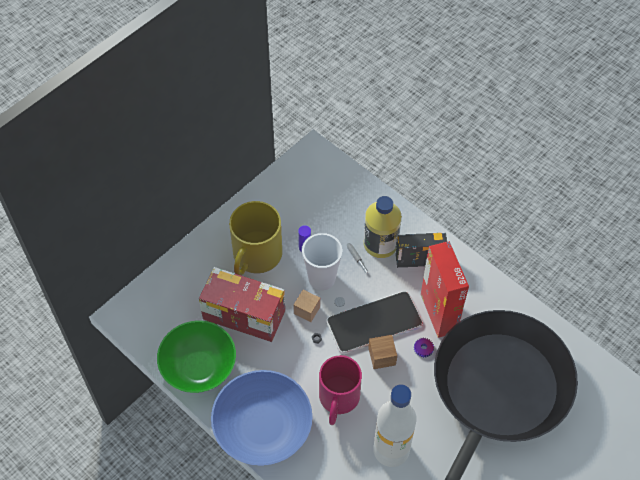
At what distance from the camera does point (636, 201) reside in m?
2.85

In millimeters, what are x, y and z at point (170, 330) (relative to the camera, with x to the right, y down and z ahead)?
(-263, 159, 1829)

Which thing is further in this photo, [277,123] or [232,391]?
[277,123]

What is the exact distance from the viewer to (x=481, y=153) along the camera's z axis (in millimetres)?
2928

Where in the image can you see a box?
[443,288]

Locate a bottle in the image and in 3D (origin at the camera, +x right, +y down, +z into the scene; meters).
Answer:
(382,228), at (0.110, -0.020, 1.826)

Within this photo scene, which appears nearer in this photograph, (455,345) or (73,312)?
(455,345)

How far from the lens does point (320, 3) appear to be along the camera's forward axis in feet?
10.59

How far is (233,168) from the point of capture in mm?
2190

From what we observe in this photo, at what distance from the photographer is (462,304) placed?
1.74 meters

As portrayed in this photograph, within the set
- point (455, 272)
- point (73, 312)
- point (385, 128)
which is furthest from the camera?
point (385, 128)

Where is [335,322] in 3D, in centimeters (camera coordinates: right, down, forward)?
(2.7, 14.5, 182.9)

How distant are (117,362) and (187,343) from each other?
0.58 meters

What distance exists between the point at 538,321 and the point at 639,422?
0.769 feet

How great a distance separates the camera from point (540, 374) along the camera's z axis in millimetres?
1783

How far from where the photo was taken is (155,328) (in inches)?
72.08

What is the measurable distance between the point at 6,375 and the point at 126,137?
1005mm

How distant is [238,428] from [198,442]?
78.4 centimetres

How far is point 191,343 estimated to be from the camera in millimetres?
1805
